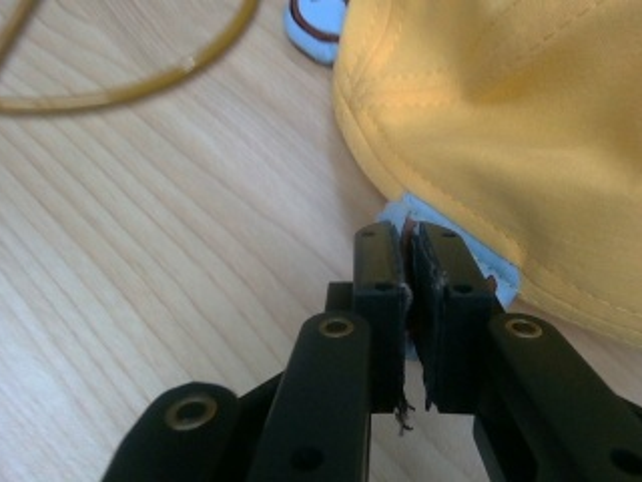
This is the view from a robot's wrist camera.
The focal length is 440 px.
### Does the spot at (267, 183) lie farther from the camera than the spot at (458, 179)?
Yes.

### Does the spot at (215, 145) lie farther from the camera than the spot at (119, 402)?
Yes.

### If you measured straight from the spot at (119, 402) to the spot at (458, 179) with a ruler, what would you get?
11.7 cm.

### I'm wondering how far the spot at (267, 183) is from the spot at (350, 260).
4.1 cm.

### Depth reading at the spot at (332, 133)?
17.1 cm.

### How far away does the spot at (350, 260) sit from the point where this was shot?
15.2 cm.

